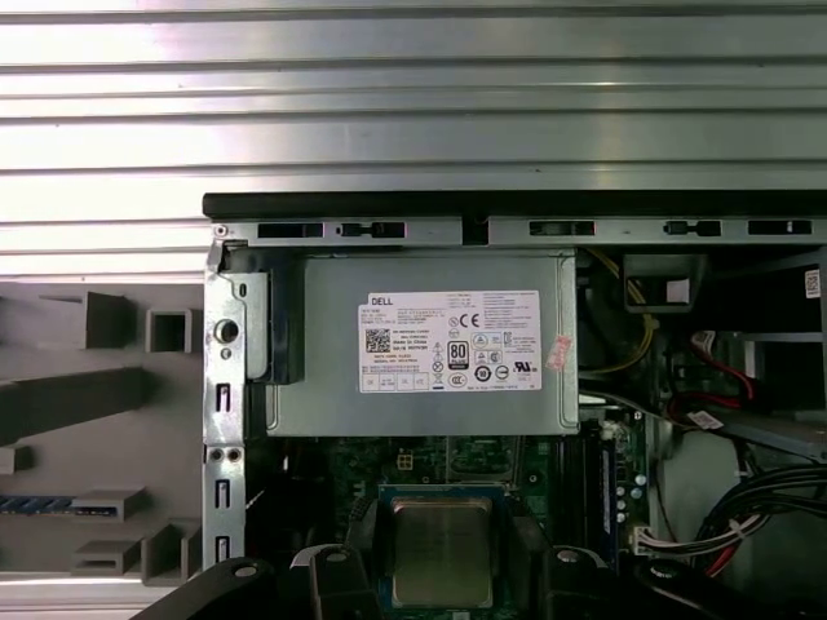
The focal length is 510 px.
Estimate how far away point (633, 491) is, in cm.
34.7
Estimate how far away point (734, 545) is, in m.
0.297
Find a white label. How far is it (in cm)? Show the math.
Pixel: (458, 341)
Opposite edges: (360, 344), (540, 339)
Span in pixels = √((540 - 360)² + (344 - 339)²) = 180 px
True span ≈ 7.7 cm
Depth = focal length × true span / span in pixels = 510 × 7.7 / 180 = 21.8 cm
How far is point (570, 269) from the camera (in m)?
0.220
